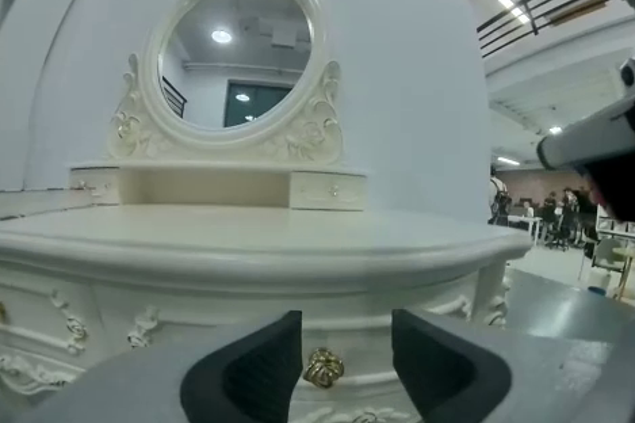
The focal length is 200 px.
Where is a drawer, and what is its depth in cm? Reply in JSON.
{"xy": [312, 191], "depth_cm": 41.8}
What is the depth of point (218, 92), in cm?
256.6
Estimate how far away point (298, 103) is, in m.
0.492
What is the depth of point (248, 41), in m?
2.556
